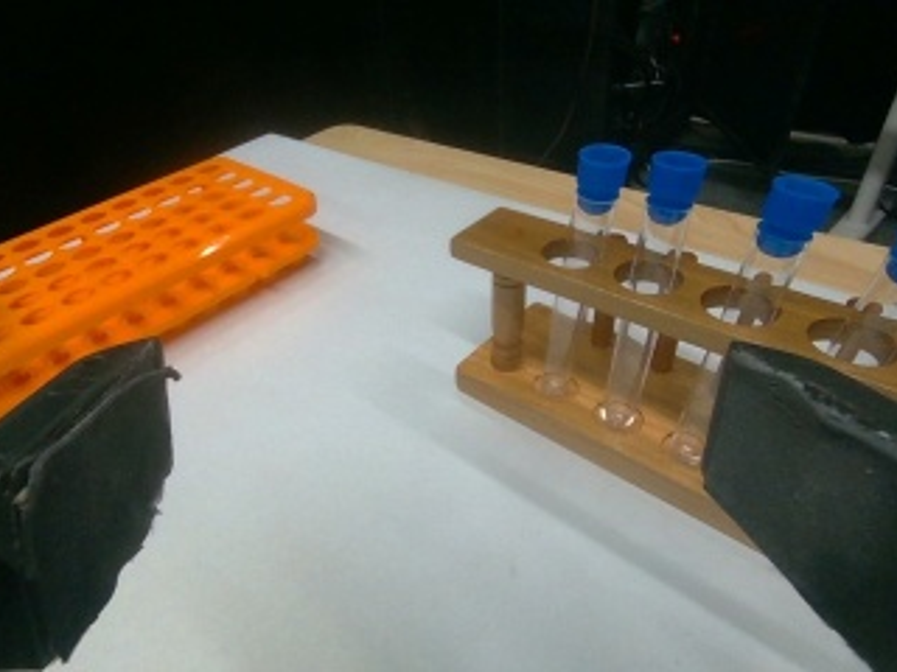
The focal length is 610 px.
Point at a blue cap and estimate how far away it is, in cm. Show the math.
Location: (803, 200)
Edges: (772, 256), (809, 181)
Apparent size = √((809 - 772)² + (256 - 181)²) = 84 px
Physical size ≈ 2.2 cm
Depth = focal length × physical size / apparent size = 610 × 2.2 / 84 = 16.0 cm
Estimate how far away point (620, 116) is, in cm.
165.9
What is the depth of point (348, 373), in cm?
32.1
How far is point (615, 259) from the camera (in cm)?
22.0
